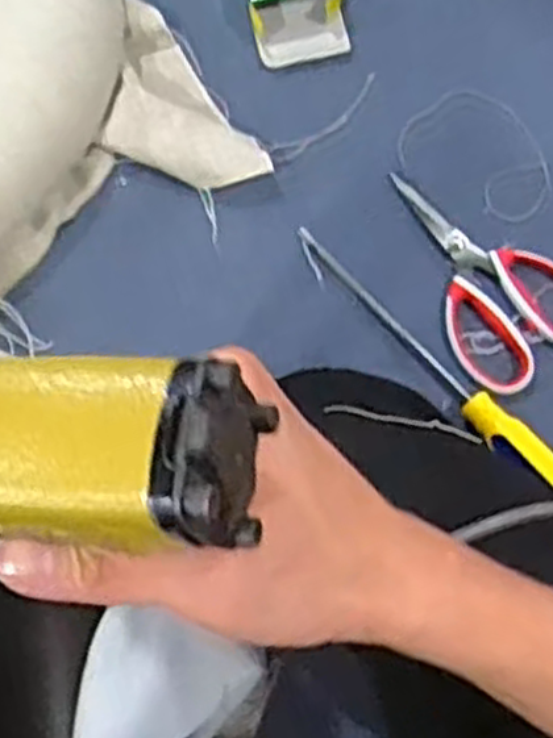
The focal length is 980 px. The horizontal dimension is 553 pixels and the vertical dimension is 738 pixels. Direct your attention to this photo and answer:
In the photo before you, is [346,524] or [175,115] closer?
[346,524]

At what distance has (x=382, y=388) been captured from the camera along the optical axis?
0.663 meters

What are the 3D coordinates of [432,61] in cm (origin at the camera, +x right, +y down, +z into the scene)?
(12.7, -25.1, 78.4)

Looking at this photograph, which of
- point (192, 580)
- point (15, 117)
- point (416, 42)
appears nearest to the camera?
point (192, 580)

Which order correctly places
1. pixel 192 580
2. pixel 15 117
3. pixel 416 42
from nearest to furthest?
pixel 192 580 < pixel 15 117 < pixel 416 42

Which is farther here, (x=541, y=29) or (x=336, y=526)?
(x=541, y=29)

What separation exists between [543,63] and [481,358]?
0.248m

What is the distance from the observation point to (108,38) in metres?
0.761

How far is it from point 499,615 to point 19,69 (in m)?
0.570

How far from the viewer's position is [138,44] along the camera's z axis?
0.792 meters

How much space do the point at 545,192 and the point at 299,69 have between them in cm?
22.4

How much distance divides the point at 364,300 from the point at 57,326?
0.233 metres

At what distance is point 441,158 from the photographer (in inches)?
30.13

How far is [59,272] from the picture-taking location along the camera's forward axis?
0.764m

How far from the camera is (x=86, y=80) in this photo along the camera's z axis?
741mm

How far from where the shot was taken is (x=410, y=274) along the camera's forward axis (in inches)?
29.23

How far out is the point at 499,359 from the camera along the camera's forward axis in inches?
28.35

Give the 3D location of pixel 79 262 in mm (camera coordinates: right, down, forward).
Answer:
(-151, -82, 766)

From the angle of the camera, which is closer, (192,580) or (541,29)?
(192,580)

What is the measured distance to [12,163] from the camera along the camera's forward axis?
71.8 centimetres

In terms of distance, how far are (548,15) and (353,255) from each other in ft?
0.861

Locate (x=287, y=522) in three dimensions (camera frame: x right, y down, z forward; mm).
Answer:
(3, 44, 289)

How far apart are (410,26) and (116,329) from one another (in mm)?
342
